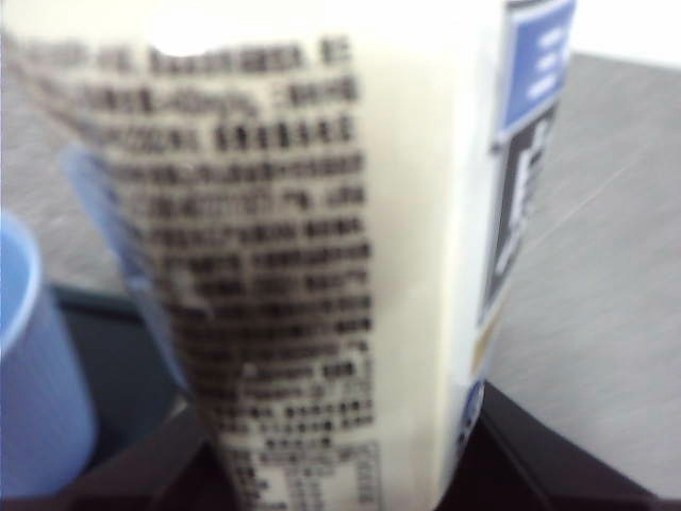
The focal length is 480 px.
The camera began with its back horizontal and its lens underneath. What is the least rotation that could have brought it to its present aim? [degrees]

42°.

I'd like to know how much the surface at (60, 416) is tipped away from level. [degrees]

83°.

